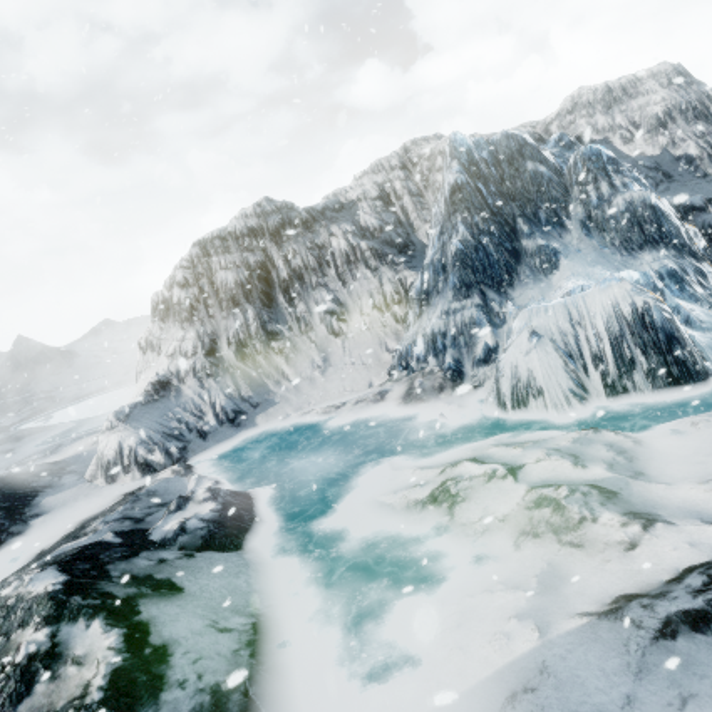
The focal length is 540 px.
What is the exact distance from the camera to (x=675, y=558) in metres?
4.27

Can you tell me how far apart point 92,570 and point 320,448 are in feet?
16.6

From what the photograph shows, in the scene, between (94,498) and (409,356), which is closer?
(94,498)

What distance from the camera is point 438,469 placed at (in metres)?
6.97

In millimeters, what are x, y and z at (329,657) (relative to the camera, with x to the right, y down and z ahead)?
(-240, 2611, 4461)

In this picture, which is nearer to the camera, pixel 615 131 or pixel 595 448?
pixel 595 448

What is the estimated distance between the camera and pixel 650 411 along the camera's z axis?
7.71m

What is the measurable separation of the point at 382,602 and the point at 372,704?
4.10 ft

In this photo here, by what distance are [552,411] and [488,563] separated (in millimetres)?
3702

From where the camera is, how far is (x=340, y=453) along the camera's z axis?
30.8ft

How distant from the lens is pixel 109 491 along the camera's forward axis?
10.0m

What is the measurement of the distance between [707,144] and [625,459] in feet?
42.4

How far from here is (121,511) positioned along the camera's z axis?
7959 millimetres

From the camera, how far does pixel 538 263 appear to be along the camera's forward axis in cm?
1228

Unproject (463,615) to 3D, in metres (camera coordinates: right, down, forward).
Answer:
(0.88, 2.18, 4.40)

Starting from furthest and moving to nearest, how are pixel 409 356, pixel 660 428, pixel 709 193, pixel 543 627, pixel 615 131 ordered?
pixel 615 131
pixel 709 193
pixel 409 356
pixel 660 428
pixel 543 627

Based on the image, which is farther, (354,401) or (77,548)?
(354,401)

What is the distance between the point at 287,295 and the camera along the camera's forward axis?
48.2 feet

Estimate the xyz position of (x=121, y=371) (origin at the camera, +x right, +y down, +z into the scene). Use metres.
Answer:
(-13.42, 0.93, 29.77)

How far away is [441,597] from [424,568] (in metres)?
0.70

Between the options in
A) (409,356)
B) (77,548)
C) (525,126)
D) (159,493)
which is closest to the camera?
(77,548)

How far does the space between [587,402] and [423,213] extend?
33.9ft

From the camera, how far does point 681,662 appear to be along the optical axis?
336 cm
